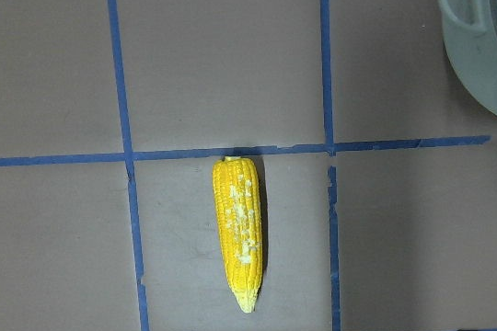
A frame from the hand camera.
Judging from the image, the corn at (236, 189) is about 18.0 centimeters long.
